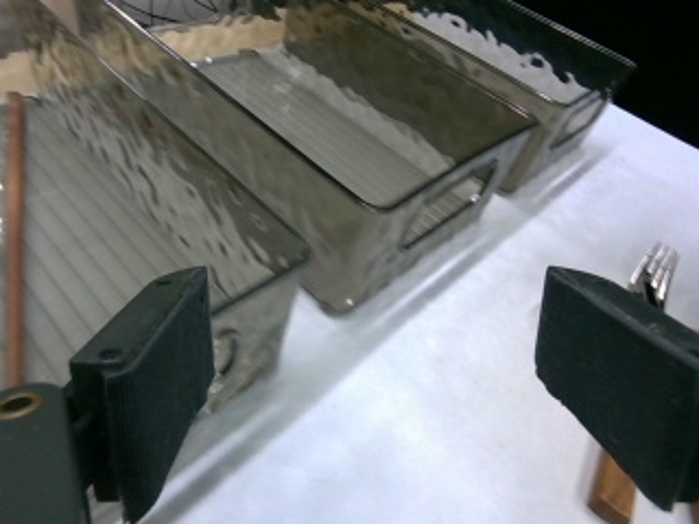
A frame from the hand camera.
### From where this photo was taken, how far away is point column 634, row 501? Round it. Reply in plain English.
Maybe 21 cm.

### what is distance of point column 389, row 494 to the camera
Round it. Reply in plain English.
Point column 389, row 494 sits about 19 cm away.

### How far is point column 634, row 501 to point column 363, row 88? Round it. Reply in plain English.
approx 30 cm

